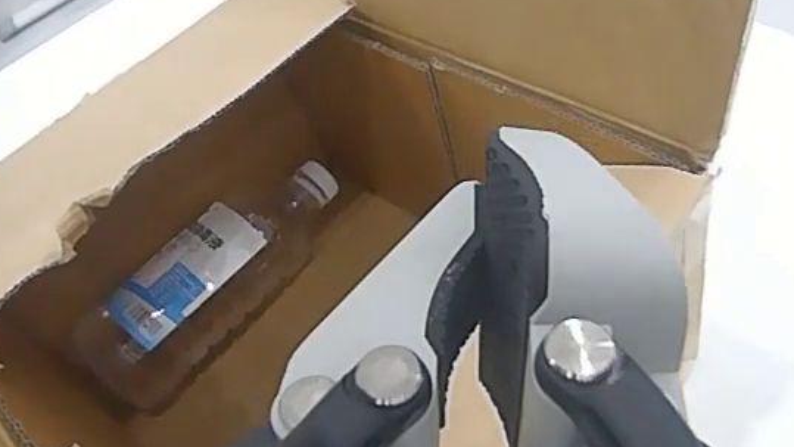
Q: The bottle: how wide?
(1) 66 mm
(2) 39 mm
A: 1
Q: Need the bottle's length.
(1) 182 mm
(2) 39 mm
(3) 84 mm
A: 1
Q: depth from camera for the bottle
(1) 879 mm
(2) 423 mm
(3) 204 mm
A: 2
